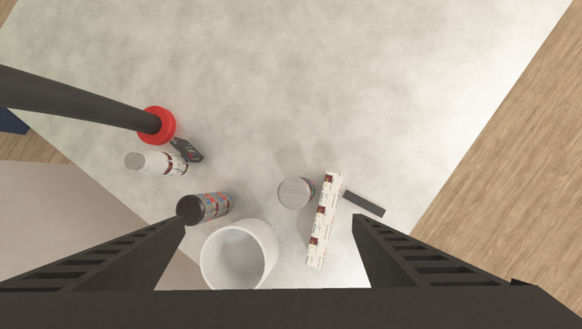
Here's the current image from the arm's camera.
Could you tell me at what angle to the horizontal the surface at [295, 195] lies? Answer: Approx. 0°.
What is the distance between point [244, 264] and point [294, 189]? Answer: Approx. 9.7 inches.
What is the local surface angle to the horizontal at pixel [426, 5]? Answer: Approx. 0°.
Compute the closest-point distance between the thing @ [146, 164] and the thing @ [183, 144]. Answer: Approx. 0.3 inches.
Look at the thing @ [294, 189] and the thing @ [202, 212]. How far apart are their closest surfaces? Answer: Approx. 5.0 inches.
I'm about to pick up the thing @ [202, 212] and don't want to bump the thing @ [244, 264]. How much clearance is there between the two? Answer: Approx. 0.9 inches.
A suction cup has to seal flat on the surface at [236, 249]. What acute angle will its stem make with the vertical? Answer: Approx. 0°.
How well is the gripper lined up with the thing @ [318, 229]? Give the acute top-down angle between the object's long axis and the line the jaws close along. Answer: Approx. 76°.
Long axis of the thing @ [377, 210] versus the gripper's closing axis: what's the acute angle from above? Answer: Approx. 29°.
